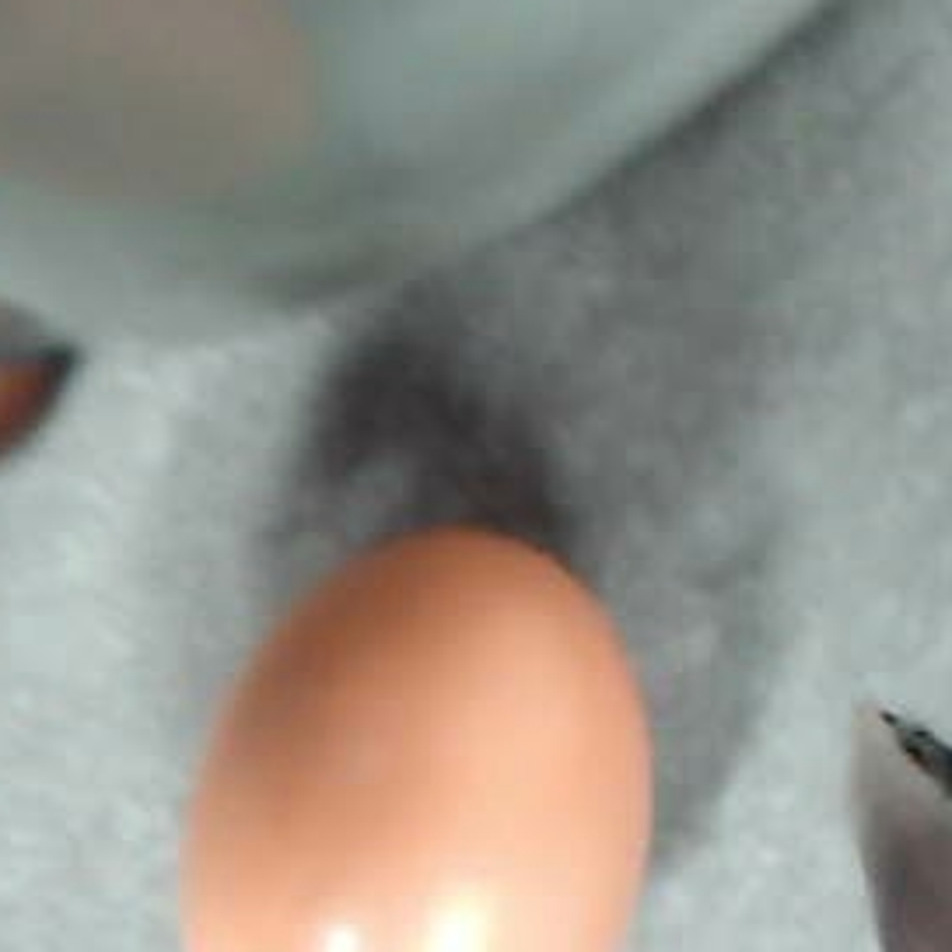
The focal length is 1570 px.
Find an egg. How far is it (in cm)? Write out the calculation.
Position in the image: (421, 834)
Endpoints: (200, 777), (636, 910)
Size in pixels = sqrt((636 - 200)^2 + (910 - 777)^2) = 456 px
Actual size: about 4.2 cm
Depth = focal length * actual size / size in pixels = 1570 * 4.2 / 456 = 14.5 cm
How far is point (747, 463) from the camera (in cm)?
16.3
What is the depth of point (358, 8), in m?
0.080
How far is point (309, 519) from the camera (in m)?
0.170
